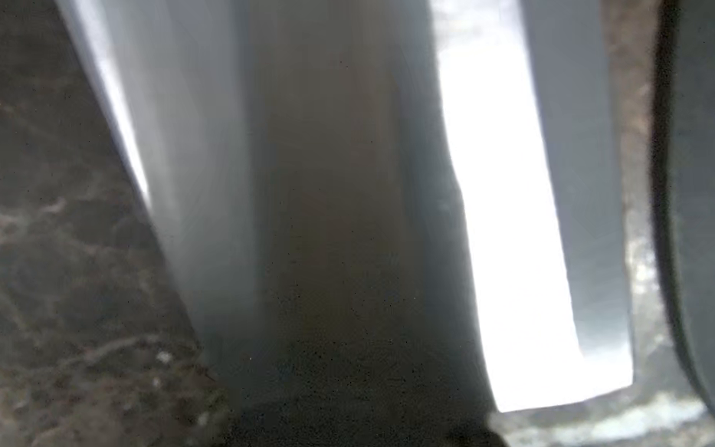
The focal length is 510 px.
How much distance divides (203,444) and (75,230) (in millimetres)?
45

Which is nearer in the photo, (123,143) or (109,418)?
(123,143)

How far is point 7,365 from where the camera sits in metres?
0.09

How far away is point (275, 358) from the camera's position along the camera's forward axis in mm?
89

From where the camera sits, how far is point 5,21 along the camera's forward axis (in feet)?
0.22

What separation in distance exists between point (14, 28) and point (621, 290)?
9.7cm

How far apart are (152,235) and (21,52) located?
1.21 inches

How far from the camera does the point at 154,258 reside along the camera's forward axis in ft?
0.27

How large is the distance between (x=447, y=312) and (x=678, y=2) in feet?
0.17

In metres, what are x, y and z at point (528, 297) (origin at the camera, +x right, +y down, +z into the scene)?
(0.027, 0.011, 0.084)

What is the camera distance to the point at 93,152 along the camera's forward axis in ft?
0.25

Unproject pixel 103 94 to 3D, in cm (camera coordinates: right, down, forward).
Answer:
(-3.6, -1.7, 7.0)

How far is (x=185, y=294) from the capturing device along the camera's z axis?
0.08 metres

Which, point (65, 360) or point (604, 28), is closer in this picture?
point (604, 28)

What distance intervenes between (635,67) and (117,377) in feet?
0.31

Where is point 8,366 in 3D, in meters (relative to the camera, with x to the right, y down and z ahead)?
(-0.062, 0.023, 0.092)

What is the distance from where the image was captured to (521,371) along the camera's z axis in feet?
0.29

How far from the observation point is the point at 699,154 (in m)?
0.08

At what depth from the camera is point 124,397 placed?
0.311 feet
